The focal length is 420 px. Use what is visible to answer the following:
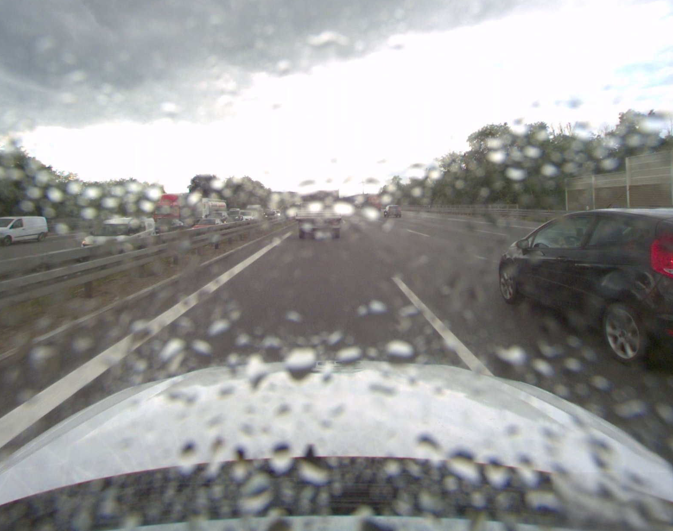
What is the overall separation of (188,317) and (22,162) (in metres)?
60.3

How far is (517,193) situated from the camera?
68.1 m

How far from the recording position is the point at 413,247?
1493cm

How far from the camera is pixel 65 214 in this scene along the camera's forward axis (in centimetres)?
5537

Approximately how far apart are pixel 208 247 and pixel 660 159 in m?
29.7

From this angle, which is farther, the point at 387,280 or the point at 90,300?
the point at 387,280

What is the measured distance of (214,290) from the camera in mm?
7792

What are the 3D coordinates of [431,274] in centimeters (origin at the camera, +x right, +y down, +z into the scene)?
(201, 16, 915)

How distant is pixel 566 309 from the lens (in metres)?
5.03

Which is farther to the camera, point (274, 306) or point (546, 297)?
point (274, 306)

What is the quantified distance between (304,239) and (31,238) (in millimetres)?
22845

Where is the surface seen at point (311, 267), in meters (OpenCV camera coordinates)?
(-0.64, 0.03, 10.40)

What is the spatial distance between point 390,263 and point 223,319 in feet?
19.3

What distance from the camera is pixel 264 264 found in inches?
438

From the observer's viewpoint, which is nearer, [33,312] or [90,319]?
[90,319]

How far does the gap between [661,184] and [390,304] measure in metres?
30.3

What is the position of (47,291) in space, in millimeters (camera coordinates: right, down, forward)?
(-3837, 337, 5519)

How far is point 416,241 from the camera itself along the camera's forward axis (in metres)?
17.4

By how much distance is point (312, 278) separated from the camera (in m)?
8.73

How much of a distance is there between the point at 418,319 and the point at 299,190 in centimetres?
1491

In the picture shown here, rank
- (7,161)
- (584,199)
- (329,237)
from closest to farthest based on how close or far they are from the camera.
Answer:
(329,237) → (584,199) → (7,161)

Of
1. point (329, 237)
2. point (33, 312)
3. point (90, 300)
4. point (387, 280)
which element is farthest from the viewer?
point (329, 237)

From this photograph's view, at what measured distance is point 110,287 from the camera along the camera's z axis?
7.85 m
